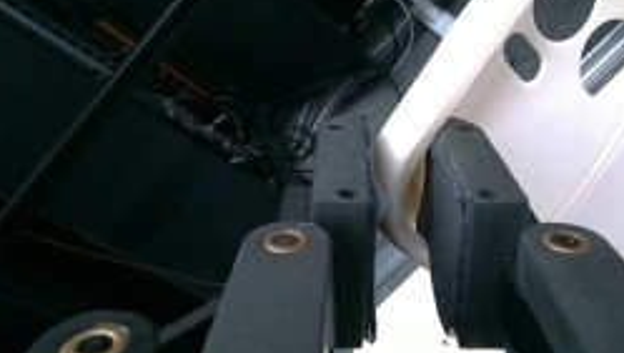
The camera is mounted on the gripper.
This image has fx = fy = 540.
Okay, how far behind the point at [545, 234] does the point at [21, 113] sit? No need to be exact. My estimate is 1.1 metres.
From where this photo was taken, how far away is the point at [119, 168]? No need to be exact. Approximately 1.2 metres.
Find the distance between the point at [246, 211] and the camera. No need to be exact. The depth is 1.4 metres.
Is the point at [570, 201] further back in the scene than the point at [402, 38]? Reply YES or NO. NO
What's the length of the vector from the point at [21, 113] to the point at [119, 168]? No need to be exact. ~0.2 metres
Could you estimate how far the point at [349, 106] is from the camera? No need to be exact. That's 1.7 metres.
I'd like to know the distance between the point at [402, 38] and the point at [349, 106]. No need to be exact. They're about 0.3 metres apart.
